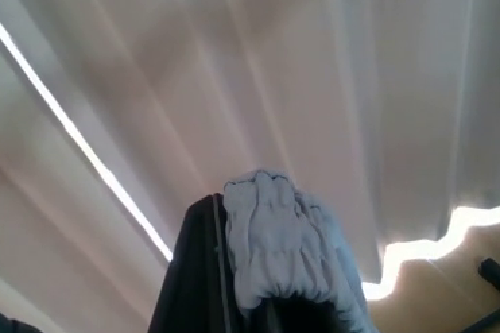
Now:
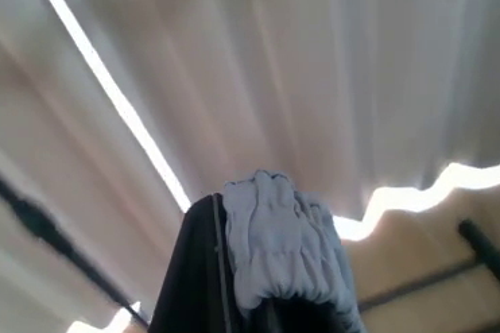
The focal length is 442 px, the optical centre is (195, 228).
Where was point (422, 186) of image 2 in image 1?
[437, 237]
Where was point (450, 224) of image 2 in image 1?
[472, 268]
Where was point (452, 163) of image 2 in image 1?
[460, 207]
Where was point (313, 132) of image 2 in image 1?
[323, 190]
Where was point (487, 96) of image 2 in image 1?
[493, 132]
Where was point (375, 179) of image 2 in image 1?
[388, 235]
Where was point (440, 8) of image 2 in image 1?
[444, 46]
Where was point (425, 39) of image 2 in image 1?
[431, 80]
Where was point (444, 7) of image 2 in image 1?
[448, 45]
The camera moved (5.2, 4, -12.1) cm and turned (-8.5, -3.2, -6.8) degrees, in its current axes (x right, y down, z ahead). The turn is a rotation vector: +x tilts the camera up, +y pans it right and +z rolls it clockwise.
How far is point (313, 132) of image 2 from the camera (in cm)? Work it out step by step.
In image 1: (323, 190)
Lens distortion: small
Without the rotation = (323, 190) rotated by (8.5, 3.2, 6.8) degrees = (361, 139)
Shift in x = 361 - 313 = 48 px
Pixels from centre = 361 - 195 = 166 px
Depth = (focal length * move right - pixels from centre * move ahead) / shift = (442 * 5.2 - 166 * (-12.1)) / 48 = (2298.4 - (-2008.6)) / 48 = 4307 / 48 = 89.7 cm
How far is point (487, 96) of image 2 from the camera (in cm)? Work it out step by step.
In image 1: (493, 132)
Lens distortion: small
Without the rotation = (493, 132) rotated by (8.5, 3.2, 6.8) degrees = (558, 96)
Shift in x = 558 - 487 = 71 px
Pixels from centre = 558 - 195 = 363 px
Depth = (focal length * move right - pixels from centre * move ahead) / shift = (442 * 5.2 - 363 * (-12.1)) / 71 = (2298.4 - (-4392.3)) / 71 = 6690.7 / 71 = 94.2 cm
